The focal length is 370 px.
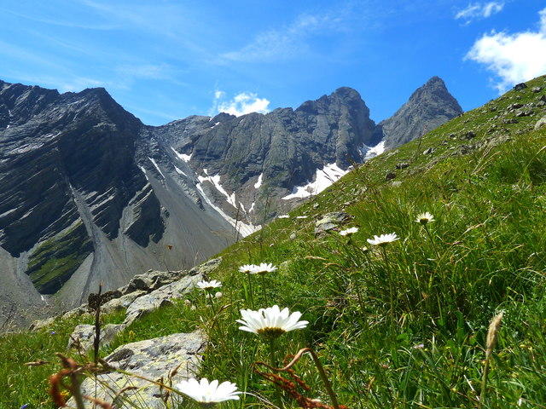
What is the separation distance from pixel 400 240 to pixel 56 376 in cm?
350

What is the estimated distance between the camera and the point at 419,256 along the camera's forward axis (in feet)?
10.9

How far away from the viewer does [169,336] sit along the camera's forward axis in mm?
4711

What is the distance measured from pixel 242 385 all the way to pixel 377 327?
112 cm

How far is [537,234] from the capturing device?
3273 millimetres

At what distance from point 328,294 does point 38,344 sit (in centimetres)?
897

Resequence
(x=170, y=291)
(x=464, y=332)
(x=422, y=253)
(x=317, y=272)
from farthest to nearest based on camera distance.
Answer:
1. (x=170, y=291)
2. (x=317, y=272)
3. (x=422, y=253)
4. (x=464, y=332)

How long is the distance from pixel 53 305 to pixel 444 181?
12230 millimetres

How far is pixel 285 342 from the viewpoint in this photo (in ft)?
10.5

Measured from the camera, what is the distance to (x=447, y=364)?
2.17 m

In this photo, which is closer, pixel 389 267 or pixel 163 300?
pixel 389 267

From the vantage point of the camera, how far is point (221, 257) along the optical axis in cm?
1583

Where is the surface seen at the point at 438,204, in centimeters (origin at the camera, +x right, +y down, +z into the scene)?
(221, 1, 495)

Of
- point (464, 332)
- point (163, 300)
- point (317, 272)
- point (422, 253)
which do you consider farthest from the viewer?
point (163, 300)

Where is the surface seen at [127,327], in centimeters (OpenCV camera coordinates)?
(-277, 235, 707)

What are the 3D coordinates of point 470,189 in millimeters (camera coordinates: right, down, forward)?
(2780, -210, 5230)

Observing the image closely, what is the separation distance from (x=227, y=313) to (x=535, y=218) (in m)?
3.40

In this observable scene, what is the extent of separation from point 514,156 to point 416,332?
16.2ft

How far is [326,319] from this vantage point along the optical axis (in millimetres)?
3828

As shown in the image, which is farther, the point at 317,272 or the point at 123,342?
the point at 123,342

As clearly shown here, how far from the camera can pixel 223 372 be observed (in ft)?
9.70

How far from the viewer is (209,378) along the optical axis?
3131mm
